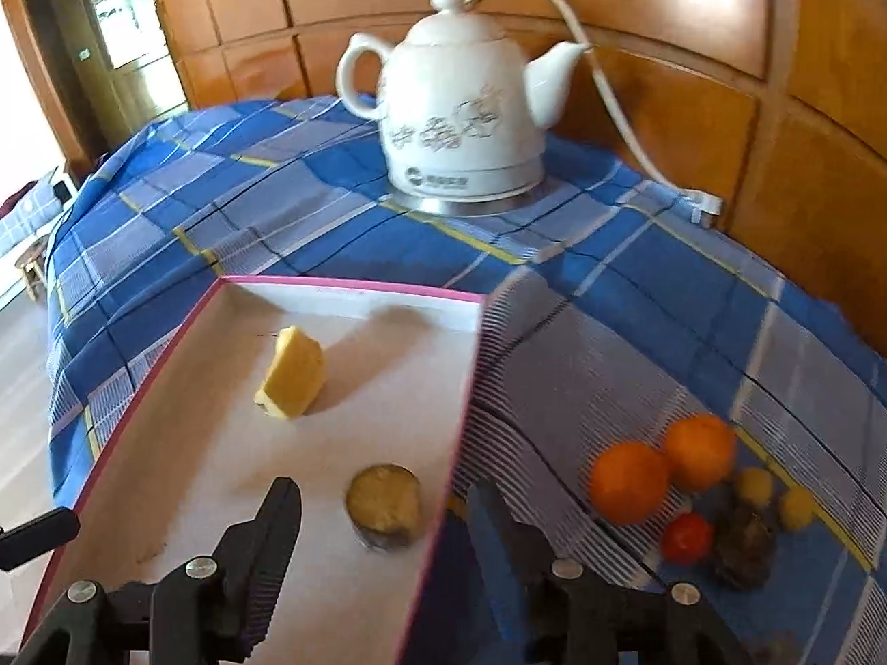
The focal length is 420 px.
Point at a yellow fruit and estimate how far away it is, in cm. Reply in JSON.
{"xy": [291, 386], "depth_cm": 21.6}
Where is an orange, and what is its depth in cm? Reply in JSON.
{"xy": [629, 476], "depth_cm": 15.5}
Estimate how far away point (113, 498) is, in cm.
20.7
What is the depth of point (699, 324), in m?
0.232
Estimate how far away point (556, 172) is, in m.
0.371
